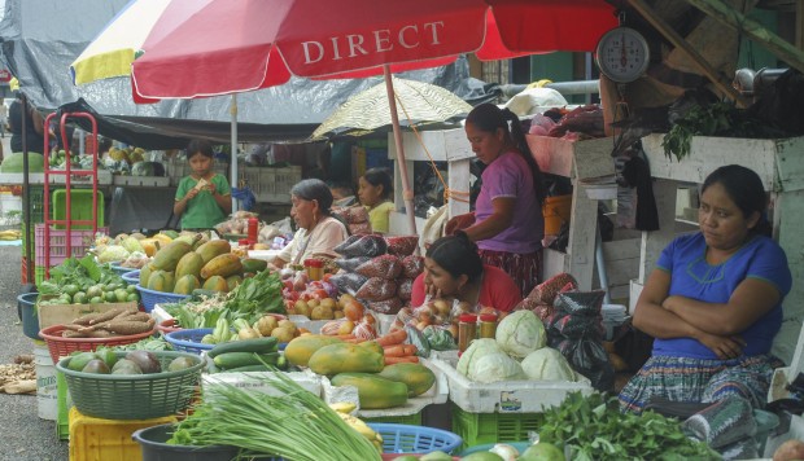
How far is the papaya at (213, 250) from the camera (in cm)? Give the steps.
Opposite edges: (200, 255), (228, 242)
Real size ≈ 23.2 cm
Apparent size = √((228 − 200)² + (255 − 242)²) = 31 px
Focal length ≈ 1060 px
Depth = focal length × real size / apparent size = 1060 × 23.2 / 31 = 793.3 cm
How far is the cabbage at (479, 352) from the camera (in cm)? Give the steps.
Opposite edges: (456, 369), (497, 343)
Real size ≈ 21.0 cm
Apparent size = √((497 − 456)² + (369 − 343)²) = 49 px
Depth = focal length × real size / apparent size = 1060 × 21.0 / 49 = 454.3 cm
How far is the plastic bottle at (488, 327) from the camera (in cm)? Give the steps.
Opposite edges: (487, 312), (487, 338)
Real size ≈ 12.2 cm
Apparent size = 338 − 312 = 26 px
Depth = focal length × real size / apparent size = 1060 × 12.2 / 26 = 497.4 cm
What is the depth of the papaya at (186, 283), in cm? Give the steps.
Opposite edges: (174, 285), (200, 285)
Real size ≈ 18.3 cm
Apparent size = 200 − 174 = 26 px
Depth = focal length × real size / apparent size = 1060 × 18.3 / 26 = 746.1 cm
